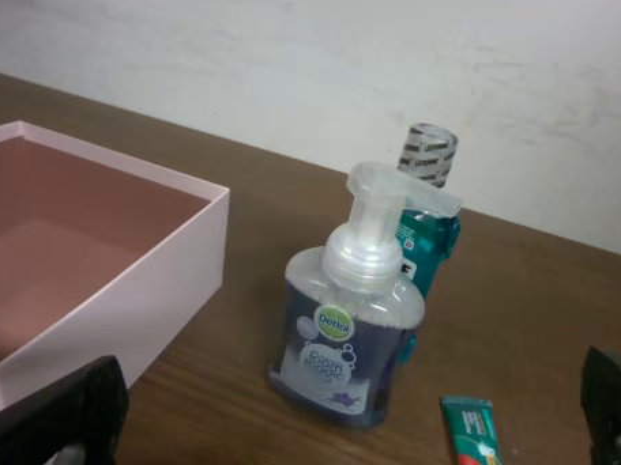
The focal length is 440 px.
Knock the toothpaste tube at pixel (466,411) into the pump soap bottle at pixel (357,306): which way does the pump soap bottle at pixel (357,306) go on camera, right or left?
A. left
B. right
A
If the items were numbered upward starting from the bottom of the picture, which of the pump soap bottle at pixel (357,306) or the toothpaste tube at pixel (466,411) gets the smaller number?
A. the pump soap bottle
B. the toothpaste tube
B
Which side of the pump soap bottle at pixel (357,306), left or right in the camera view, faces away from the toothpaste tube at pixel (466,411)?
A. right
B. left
B
